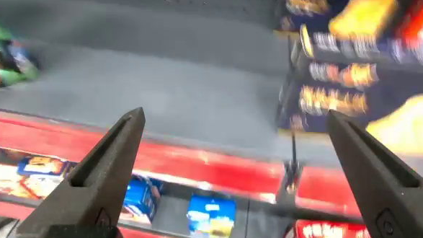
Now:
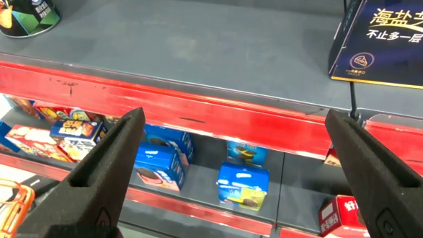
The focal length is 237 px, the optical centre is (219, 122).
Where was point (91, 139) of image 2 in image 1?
[61, 176]
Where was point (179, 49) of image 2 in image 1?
[152, 103]
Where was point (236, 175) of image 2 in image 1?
[205, 207]
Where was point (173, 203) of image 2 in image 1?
[144, 236]
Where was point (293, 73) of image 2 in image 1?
[247, 127]
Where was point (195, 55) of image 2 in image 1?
[166, 110]
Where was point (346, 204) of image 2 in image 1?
[304, 228]
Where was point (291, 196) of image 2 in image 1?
[257, 225]
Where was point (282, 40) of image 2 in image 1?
[239, 96]
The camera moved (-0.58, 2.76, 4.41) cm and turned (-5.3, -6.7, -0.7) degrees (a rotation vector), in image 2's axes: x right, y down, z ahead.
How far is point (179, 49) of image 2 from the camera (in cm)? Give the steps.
Match in image 1: (152, 103)
Lens distortion: small
Corrected for the turn = (152, 103) rotated by (5.3, 6.7, 0.7) degrees = (181, 81)
Shift in y = 81 - 49 = 32 px
Pixels from centre = 81 - 122 = -41 px
Depth = (focal length * move down - pixels from centre * move ahead) / shift = (237 * 2.76 - (-41) * 4.41) / 32 = (654.12 - (-180.81)) / 32 = 834.93 / 32 = 26.1 cm
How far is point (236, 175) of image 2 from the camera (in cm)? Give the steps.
Match in image 1: (205, 207)
Lens distortion: small
Corrected for the turn = (205, 207) rotated by (5.3, 6.7, 0.7) degrees = (232, 183)
Shift in y = 183 - 175 = 8 px, too small to triangulate
Depth by eye ~ 47.8 cm
